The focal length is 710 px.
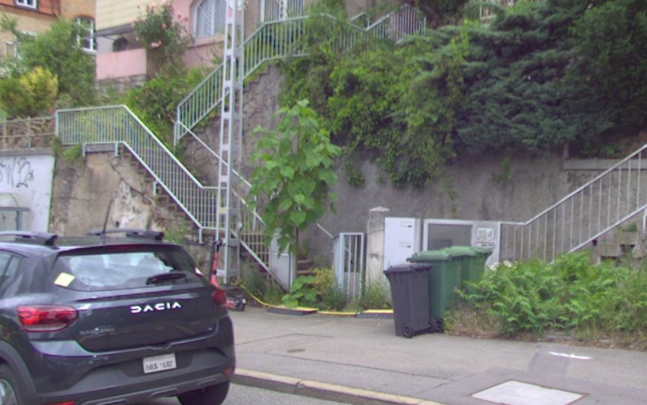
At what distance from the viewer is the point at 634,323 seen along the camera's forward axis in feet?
25.3

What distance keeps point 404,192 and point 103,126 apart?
30.7 feet

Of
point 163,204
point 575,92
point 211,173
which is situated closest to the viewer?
point 575,92

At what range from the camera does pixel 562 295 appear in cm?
877

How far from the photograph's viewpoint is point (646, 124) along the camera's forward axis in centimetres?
1114

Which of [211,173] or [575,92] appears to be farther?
[211,173]

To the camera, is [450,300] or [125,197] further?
[125,197]

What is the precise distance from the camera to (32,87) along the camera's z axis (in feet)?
71.9

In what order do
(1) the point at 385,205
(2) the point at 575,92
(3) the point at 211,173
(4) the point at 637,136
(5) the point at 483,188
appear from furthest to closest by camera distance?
1. (3) the point at 211,173
2. (1) the point at 385,205
3. (5) the point at 483,188
4. (4) the point at 637,136
5. (2) the point at 575,92

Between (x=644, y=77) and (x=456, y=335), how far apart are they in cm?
470

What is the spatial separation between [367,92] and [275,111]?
9.18ft

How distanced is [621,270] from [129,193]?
11.7 metres

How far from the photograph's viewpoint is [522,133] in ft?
36.7

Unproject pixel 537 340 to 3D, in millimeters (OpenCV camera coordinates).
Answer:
(2603, 1623, 8318)

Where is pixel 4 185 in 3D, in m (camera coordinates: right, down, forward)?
(-8.57, -0.41, 20.34)

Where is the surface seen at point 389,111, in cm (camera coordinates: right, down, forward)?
(134, -177, 1419)

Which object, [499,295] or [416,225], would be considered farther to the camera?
[416,225]

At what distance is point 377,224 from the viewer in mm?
14173

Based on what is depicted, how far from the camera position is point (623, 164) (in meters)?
9.46

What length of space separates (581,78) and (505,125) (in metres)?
1.51

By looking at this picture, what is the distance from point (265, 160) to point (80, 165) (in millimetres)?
6557

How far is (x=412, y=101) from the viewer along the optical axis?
38.3 ft

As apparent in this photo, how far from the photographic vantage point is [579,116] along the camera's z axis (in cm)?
1092
